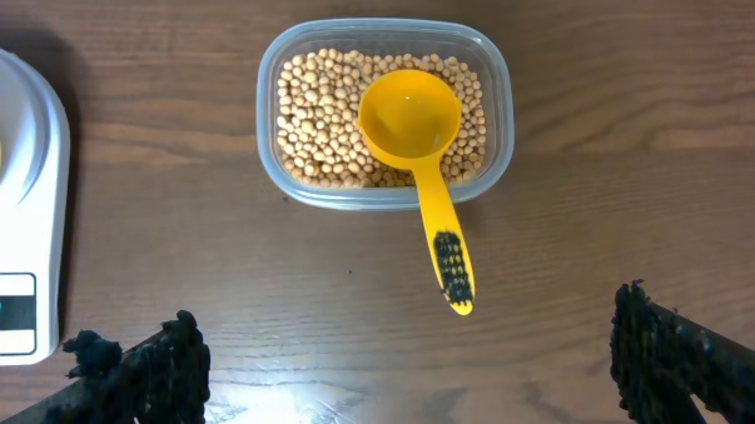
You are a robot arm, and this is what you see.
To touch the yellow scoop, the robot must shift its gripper 0 inches right, 0 inches up and 8 inches forward.
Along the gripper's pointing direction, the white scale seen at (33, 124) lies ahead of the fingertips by 7 inches.
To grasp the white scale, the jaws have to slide left.
